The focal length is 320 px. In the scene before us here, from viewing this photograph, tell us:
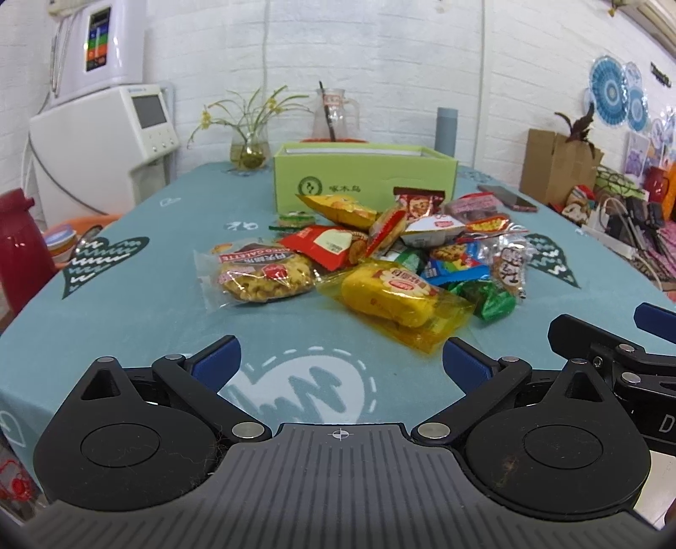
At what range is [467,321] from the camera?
0.260m

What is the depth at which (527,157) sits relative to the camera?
3.100 ft

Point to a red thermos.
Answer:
[18,245]

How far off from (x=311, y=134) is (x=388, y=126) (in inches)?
9.32

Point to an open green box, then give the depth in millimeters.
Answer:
(362, 180), 458 millimeters

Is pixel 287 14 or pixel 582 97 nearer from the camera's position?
pixel 287 14

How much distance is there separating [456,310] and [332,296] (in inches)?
4.13

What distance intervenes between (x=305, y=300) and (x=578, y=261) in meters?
0.392

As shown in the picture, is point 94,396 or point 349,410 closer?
point 94,396

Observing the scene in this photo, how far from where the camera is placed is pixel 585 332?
10.6 cm

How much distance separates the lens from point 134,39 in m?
0.543

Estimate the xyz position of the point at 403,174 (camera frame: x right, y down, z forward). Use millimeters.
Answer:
(88, -137, 459)

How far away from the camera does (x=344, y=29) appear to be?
2.408ft

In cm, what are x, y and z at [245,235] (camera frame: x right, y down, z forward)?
(-13.2, -3.8, 40.1)

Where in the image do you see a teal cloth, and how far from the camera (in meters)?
(148, 313), 0.249 meters

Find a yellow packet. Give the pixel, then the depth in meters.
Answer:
(393, 296), 0.235 meters

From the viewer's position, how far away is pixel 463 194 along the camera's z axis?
2.082 ft

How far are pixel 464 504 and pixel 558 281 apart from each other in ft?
1.228

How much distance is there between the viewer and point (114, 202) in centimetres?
67.5

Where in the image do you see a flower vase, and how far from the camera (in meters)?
(249, 150), 0.757 meters

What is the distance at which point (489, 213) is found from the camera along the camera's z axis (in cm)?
31.9

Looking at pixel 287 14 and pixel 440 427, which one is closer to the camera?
pixel 440 427
